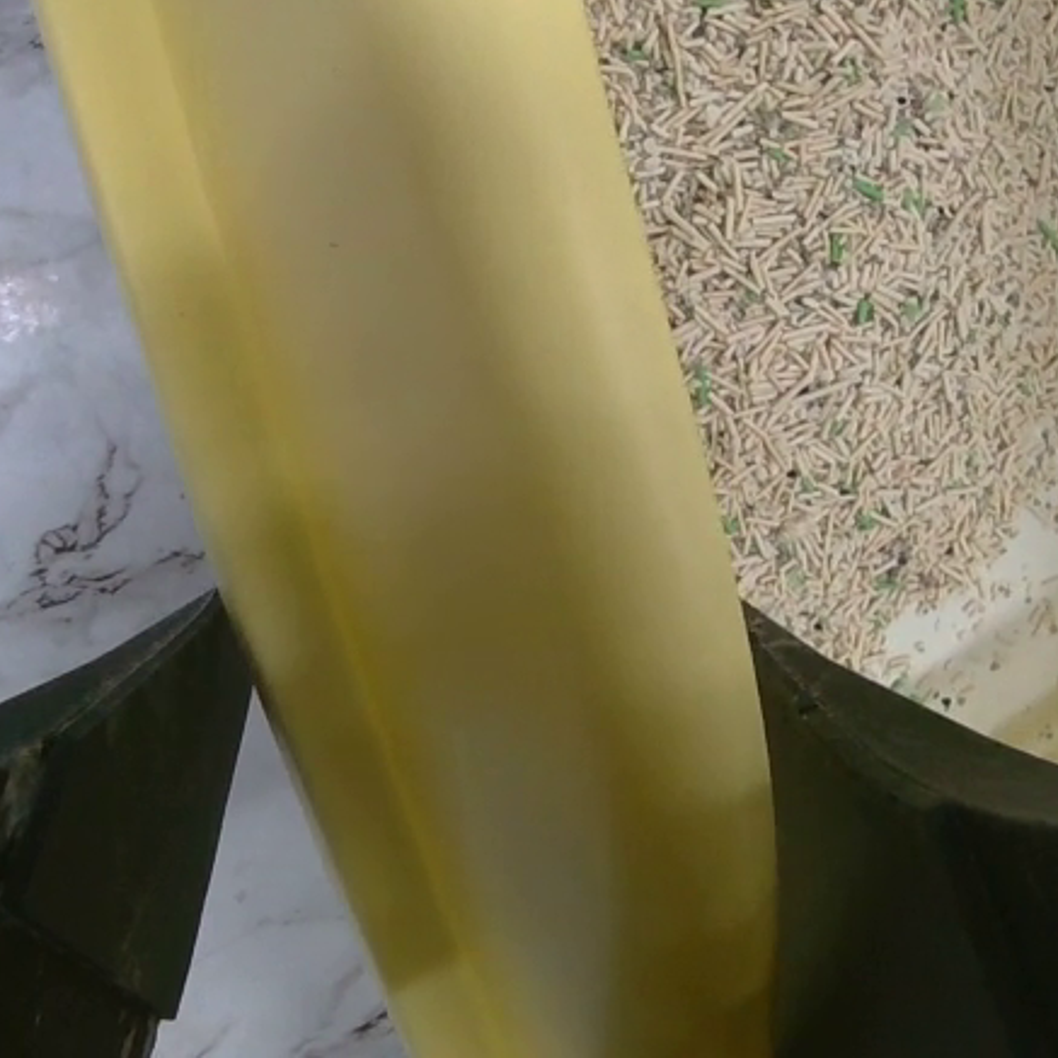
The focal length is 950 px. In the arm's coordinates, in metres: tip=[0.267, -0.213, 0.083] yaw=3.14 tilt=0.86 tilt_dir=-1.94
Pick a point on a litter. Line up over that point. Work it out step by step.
Litter: at (843, 236)
Where the gripper would land: (469, 608)
Offset right in the picture ≈ 0.109 m
Offset up in the picture ≈ 0.071 m
Picture right, in the arm's axes = (cos(yaw), sin(yaw)) = (cos(3.14), sin(3.14)) = (-1.000, 0.002)
Picture up, in the arm's axes = (-sin(yaw), cos(yaw)) = (-0.002, -1.000)
Move = offset right * picture right + offset up * picture up = 0.109 * (-1.000, 0.002) + 0.071 * (-0.002, -1.000) = (-0.109, -0.071) m
New position = tip + move = (0.267, -0.213) + (-0.109, -0.071) = (0.158, -0.284) m
Length of the move = sqrt((-0.109)^2 + (-0.071)^2) = 0.130 m
Lined up before moving (within 0.02 m)? 0.130 >= 0.02, so no
